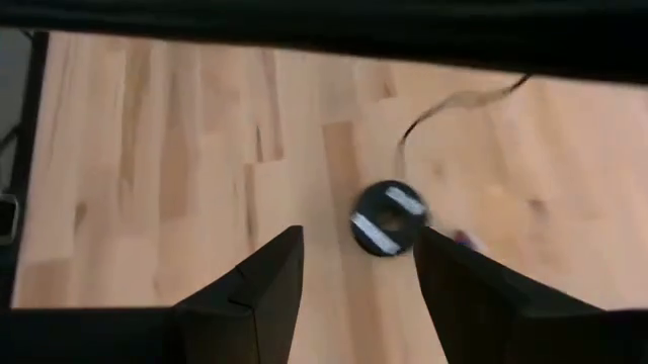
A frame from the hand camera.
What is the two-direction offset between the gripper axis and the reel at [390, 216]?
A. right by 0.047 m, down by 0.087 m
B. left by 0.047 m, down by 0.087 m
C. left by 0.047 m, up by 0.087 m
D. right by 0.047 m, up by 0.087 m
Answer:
A.
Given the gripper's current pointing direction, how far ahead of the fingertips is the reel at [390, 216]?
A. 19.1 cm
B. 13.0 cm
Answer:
A.
